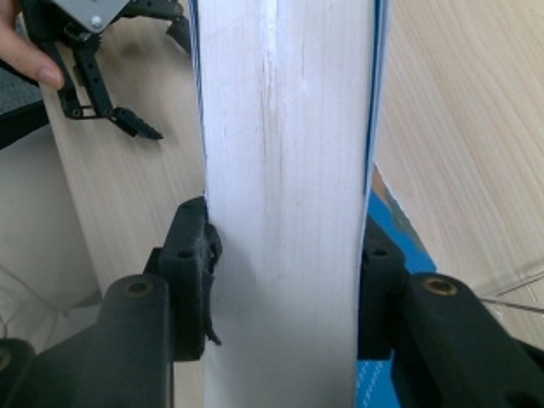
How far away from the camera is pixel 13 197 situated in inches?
14.52

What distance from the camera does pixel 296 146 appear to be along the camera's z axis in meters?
0.078

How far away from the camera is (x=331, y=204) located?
3.15 inches

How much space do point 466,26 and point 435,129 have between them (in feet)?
0.323

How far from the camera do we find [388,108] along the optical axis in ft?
1.074

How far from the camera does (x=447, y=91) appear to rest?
0.332 meters

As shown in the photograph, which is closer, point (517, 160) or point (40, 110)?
point (517, 160)

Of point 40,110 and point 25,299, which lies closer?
point 25,299

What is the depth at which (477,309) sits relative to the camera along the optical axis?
0.225ft

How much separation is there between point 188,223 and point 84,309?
14.63 inches

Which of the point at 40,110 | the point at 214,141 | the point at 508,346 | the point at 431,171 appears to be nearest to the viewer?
the point at 508,346

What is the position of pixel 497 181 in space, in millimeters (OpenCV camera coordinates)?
(180, -18, 321)

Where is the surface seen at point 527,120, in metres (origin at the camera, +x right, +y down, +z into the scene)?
(0.208, -0.068, 0.331)

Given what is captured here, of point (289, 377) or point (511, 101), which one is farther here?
point (511, 101)

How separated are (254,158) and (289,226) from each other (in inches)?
0.64

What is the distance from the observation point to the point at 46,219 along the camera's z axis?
372 mm

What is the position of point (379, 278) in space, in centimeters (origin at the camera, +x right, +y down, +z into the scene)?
(2.2, 1.6, 8.2)

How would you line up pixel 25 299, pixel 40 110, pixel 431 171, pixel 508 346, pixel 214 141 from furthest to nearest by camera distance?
pixel 40 110 > pixel 25 299 > pixel 431 171 > pixel 214 141 > pixel 508 346

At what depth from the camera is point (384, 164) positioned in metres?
0.319

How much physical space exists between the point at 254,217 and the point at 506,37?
0.360 m

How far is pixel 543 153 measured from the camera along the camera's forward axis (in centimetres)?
32.6

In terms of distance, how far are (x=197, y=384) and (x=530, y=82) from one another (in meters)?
0.366

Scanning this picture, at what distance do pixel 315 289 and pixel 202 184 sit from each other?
0.782 ft
